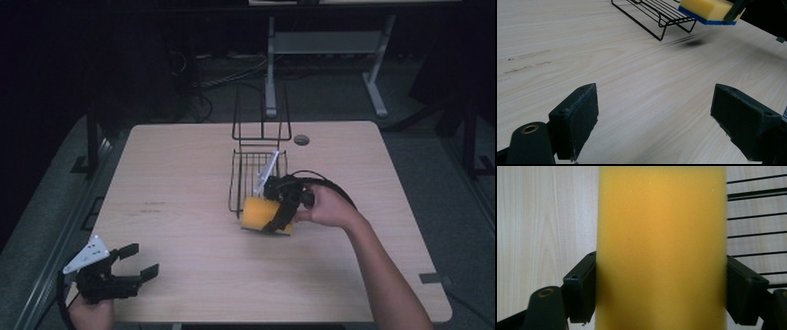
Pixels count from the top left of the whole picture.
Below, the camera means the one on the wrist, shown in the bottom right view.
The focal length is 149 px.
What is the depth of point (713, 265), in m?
0.073
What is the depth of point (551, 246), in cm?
18.2
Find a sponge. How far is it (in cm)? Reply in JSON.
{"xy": [661, 244], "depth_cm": 7.1}
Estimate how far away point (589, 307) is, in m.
0.074
